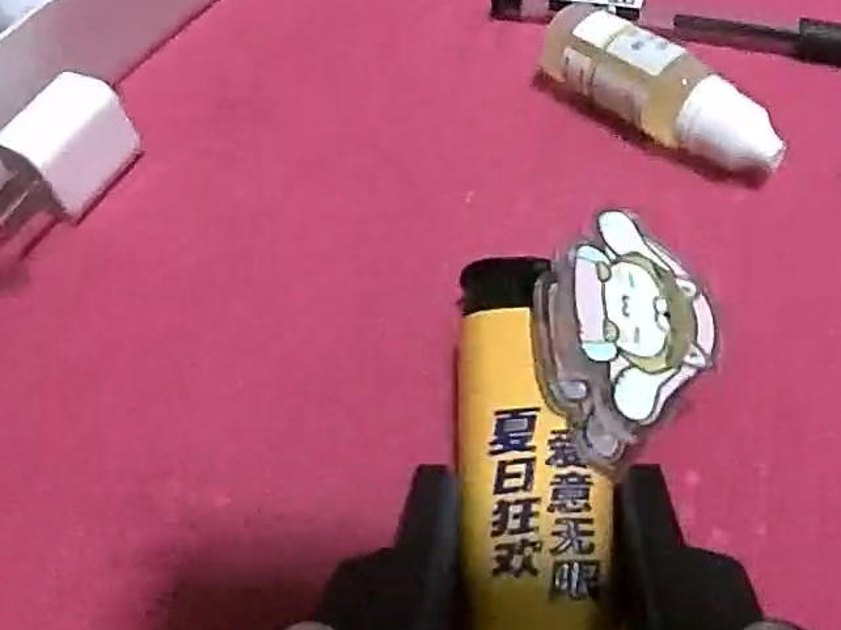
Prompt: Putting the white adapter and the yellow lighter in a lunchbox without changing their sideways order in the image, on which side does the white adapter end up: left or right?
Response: left

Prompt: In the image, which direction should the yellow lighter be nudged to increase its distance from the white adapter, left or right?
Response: right

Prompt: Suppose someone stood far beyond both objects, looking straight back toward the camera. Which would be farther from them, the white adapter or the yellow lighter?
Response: the yellow lighter

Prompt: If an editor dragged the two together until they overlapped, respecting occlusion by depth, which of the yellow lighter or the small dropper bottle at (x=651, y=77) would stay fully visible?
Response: the yellow lighter

